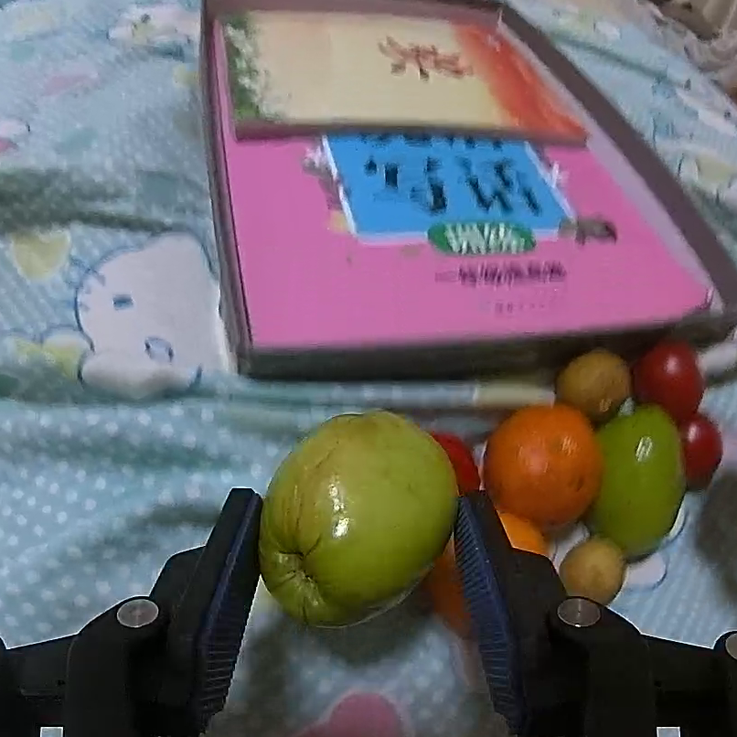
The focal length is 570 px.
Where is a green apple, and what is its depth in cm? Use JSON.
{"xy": [358, 518], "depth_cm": 10.0}
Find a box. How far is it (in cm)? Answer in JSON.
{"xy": [688, 218], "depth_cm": 24.5}
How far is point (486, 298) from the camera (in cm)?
21.6
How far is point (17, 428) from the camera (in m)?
0.141
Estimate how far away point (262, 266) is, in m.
0.204
